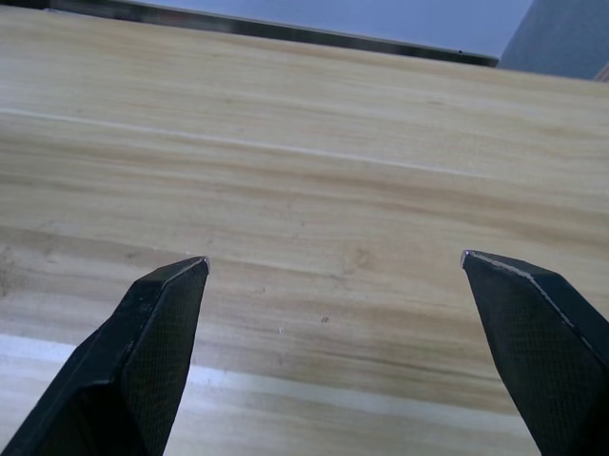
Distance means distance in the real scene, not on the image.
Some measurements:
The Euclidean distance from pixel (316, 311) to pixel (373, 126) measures 14.9 centimeters.
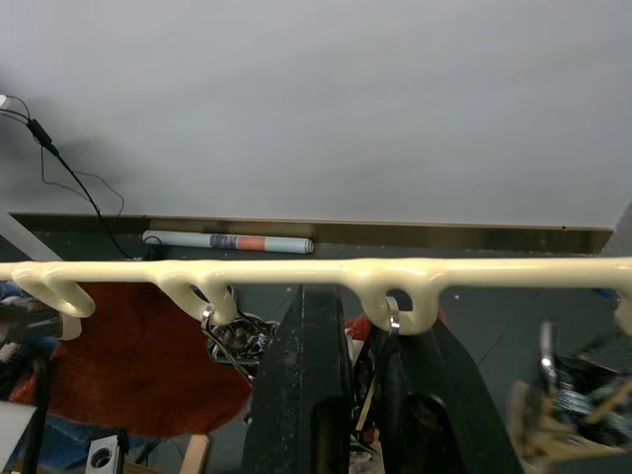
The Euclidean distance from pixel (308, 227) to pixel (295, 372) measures 97.8 centimeters.
